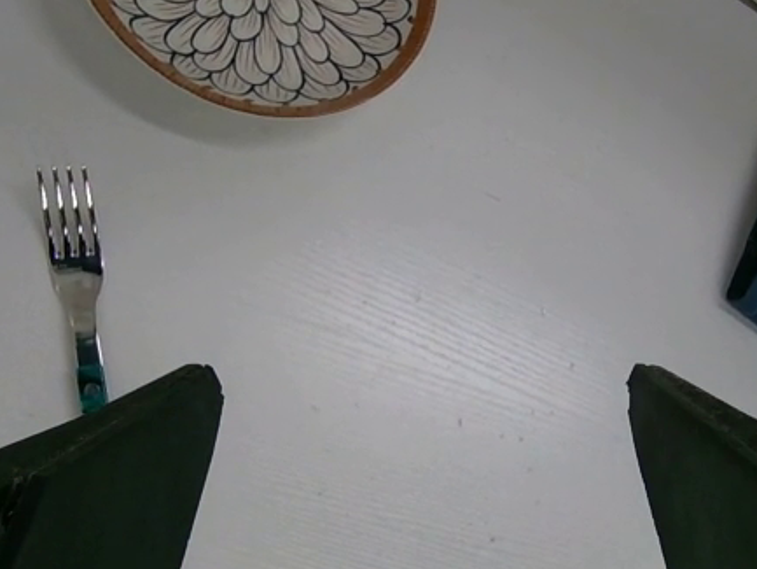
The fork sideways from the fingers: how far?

Left: 7.3 in

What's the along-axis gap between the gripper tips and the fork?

6.3 in

